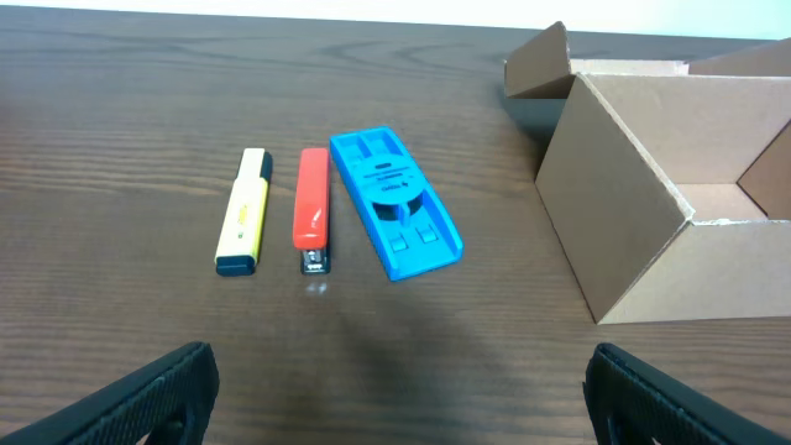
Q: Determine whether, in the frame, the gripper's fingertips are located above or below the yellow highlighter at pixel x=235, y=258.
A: In the frame, the gripper's fingertips are below the yellow highlighter at pixel x=235, y=258.
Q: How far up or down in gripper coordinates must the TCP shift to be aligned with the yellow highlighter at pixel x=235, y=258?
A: The up/down offset of the yellow highlighter at pixel x=235, y=258 from the tool axis, in the end effector's frame, is 0.060 metres down.
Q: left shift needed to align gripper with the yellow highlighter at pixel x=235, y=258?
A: Yes
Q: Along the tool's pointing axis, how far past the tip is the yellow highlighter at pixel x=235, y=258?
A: Along where the gripper points, the separation between its tips and the yellow highlighter at pixel x=235, y=258 is 0.147 metres.
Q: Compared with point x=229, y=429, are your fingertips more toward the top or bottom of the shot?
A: The fingertips are nearer the top of the shot than point x=229, y=429.
